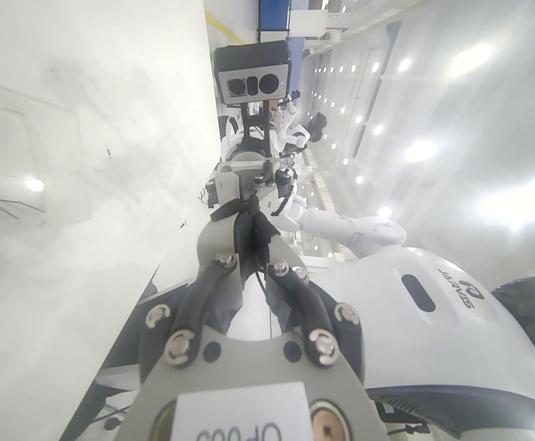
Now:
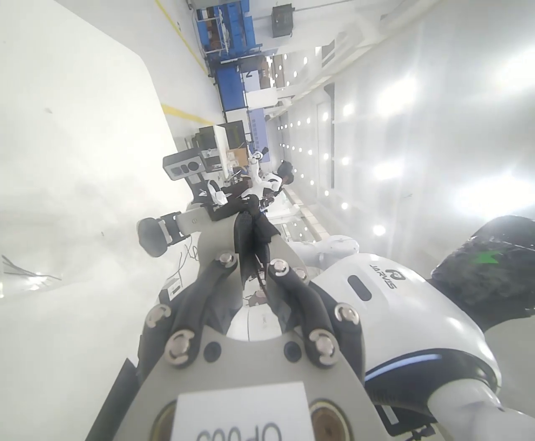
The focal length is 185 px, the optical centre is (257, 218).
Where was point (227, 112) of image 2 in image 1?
[262, 33]
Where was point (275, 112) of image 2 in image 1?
[317, 47]
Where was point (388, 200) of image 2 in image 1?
[408, 184]
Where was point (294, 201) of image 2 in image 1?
[308, 162]
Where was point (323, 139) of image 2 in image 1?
[362, 97]
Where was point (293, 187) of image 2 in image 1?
[312, 147]
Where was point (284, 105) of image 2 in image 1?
[331, 40]
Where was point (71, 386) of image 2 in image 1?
[61, 351]
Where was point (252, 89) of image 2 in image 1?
[299, 8]
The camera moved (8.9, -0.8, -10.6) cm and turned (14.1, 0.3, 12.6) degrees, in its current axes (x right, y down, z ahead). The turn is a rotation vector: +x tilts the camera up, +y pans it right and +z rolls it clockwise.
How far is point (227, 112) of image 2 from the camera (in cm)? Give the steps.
Match in image 1: (262, 33)
Lens distortion: small
Without the rotation = (262, 33) rotated by (-14.1, -0.3, -12.6) degrees = (231, 110)
Shift in x = 231 − 227 = 4 px, too small to triangulate
Depth by eye ≈ 580.3 cm
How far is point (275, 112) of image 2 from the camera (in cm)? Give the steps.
Match in image 1: (317, 47)
Lens distortion: small
Without the rotation = (317, 47) rotated by (-14.1, -0.3, -12.6) degrees = (278, 110)
Shift in x = 278 − 275 = 3 px, too small to triangulate
Depth by eye ≈ 626.6 cm
